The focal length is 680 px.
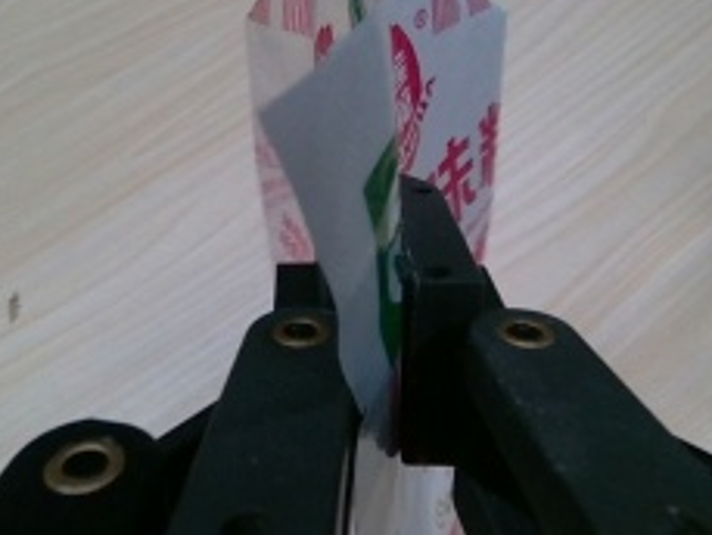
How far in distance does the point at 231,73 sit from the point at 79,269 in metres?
0.139

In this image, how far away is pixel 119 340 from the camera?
1.035 ft

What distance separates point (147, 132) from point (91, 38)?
8.5 centimetres

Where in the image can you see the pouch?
[377, 91]

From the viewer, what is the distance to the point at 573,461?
5.7 centimetres

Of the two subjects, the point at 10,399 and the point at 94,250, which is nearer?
the point at 10,399

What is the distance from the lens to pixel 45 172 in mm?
357

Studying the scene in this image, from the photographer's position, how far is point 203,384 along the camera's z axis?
0.305 metres

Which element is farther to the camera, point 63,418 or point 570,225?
point 570,225

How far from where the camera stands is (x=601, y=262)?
0.321 meters

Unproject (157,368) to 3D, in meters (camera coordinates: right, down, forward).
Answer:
(-0.092, 0.046, 0.309)

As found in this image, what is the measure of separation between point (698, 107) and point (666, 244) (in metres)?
0.085

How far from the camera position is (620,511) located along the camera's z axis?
2.03 inches

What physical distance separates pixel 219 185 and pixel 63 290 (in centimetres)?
9.3

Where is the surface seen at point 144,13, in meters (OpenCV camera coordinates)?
(-0.131, -0.156, 0.403)

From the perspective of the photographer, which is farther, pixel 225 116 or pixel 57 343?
pixel 225 116

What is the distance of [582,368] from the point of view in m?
0.069

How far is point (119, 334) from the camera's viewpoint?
1.040ft
